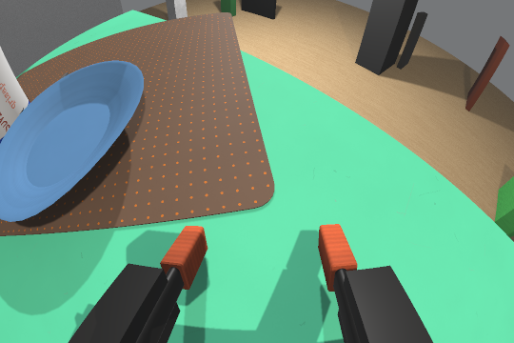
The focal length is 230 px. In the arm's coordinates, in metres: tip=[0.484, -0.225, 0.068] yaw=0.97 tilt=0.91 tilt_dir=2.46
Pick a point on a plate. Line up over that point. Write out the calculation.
Plate: pixel (62, 137)
Spot straight below the gripper: (261, 245)
Gap right in the image ≈ -0.161 m
Gap up in the image ≈ 0.065 m
Image right, in the arm's axes = (cos(yaw), sin(yaw)) = (cos(0.97), sin(0.97)) = (0.565, 0.825)
Image up, in the arm's axes = (-sin(yaw), cos(yaw)) = (-0.825, 0.565)
Move = gap right × image right + gap up × image up = -0.161 × (0.565, 0.825) + 0.065 × (-0.825, 0.565) = (-0.145, -0.096) m
Target = tip + move = (0.484, -0.225) + (-0.145, -0.096) = (0.339, -0.321) m
Length of the move = √((-0.145)² + (-0.096)²) = 0.174 m
Lined up before moving (within 0.02 m)? 0.174 ≥ 0.02, so no
